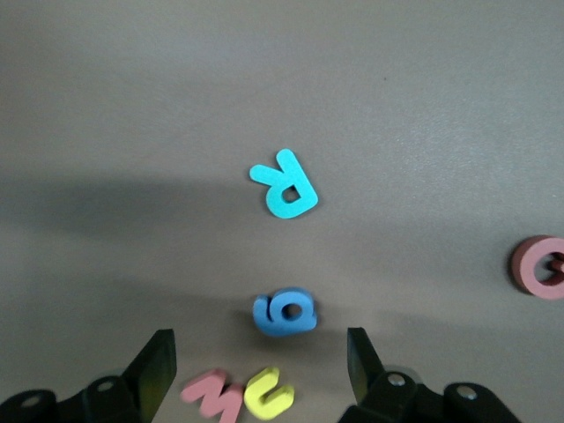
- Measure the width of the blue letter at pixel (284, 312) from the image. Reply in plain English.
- 0.034 m, roughly.
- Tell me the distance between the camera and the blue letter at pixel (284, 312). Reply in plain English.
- About 0.192 m.
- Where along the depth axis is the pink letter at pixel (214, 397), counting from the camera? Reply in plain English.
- 0.193 m.
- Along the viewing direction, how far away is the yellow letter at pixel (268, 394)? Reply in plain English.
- It's roughly 0.197 m from the lens.
